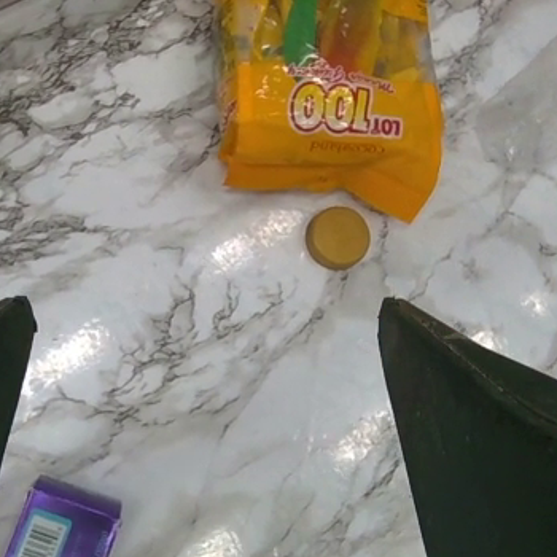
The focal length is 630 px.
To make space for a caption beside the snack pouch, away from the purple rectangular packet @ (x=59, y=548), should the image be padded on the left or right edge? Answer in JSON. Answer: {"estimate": "right"}
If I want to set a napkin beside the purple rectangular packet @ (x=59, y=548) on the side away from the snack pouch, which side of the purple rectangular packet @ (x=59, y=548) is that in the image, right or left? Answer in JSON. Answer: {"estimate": "left"}
